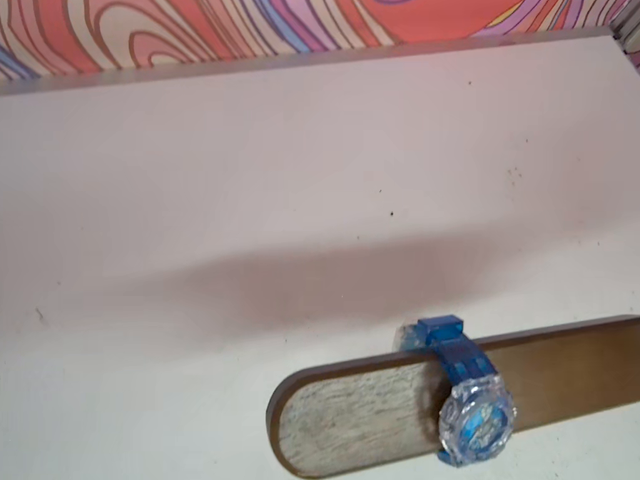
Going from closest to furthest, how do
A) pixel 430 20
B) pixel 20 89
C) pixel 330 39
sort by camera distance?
1. pixel 20 89
2. pixel 330 39
3. pixel 430 20

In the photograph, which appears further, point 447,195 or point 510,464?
point 447,195

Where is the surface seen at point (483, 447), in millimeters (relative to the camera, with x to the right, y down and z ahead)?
(78, 93, 191)

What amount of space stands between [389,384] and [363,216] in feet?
0.817

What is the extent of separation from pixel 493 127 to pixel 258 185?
30.4 centimetres

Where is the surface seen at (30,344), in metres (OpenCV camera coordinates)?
(-0.218, 0.075, 0.314)

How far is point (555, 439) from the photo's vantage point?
0.362m

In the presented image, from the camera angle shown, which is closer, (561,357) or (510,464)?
(561,357)

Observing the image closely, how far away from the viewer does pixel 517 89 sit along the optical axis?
1.870 feet

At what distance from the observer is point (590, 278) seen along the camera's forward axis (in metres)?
0.453

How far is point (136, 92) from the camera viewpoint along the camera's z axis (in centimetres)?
43.8

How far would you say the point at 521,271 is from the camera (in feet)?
1.437

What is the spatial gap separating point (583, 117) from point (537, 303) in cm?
29.1

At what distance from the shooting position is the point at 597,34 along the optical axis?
69.3 centimetres

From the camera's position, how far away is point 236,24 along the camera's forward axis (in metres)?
0.480

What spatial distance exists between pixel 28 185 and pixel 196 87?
183 mm

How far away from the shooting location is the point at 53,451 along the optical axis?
0.285m

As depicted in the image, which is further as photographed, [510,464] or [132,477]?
[510,464]

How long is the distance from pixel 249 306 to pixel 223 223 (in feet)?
0.262

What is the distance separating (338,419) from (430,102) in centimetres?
42.8

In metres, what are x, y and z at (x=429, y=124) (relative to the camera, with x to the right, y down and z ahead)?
(0.130, -0.125, 0.506)

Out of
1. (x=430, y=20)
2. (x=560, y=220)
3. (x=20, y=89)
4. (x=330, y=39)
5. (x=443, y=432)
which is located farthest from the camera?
(x=430, y=20)

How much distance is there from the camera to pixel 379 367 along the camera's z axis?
0.641 feet
